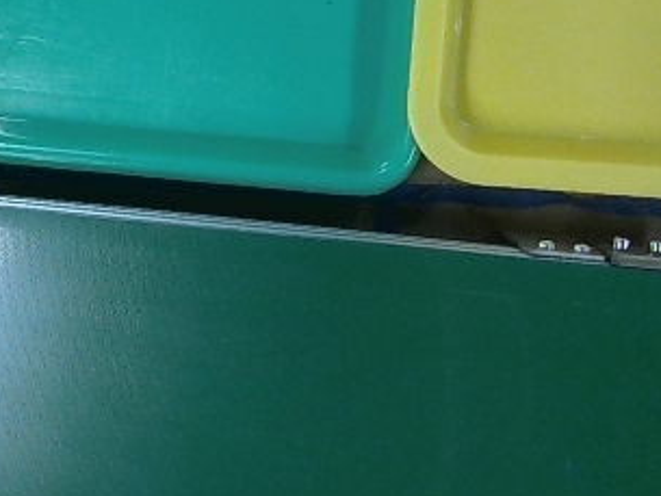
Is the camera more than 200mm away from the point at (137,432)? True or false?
true
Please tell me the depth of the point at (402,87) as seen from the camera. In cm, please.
46.9cm
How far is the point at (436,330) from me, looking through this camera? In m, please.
0.430m
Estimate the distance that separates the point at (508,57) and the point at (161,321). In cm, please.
20.5cm
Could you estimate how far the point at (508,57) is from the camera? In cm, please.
47.9cm
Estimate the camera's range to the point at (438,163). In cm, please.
46.0cm
